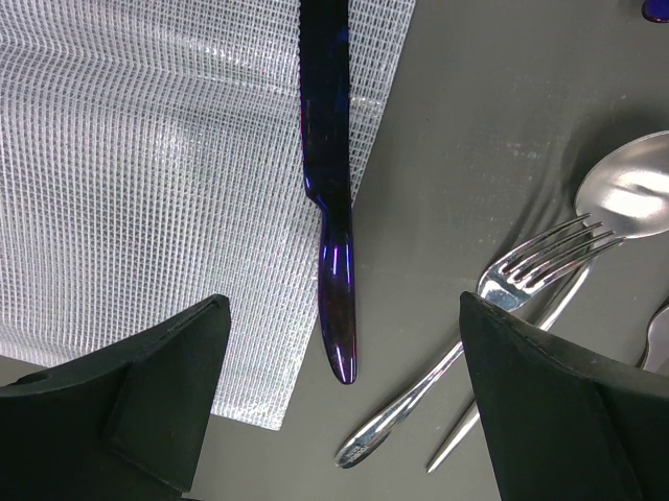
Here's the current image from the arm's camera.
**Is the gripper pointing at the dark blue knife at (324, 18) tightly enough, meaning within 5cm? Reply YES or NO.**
NO

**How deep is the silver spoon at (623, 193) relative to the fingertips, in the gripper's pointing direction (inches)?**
The silver spoon at (623, 193): 1.3in.

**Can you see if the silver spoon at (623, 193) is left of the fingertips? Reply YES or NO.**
NO

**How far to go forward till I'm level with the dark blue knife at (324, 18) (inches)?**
About 3.0in.

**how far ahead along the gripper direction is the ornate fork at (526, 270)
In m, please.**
0.031m.

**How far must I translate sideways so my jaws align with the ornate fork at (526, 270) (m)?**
Roughly 0.083m to the right.

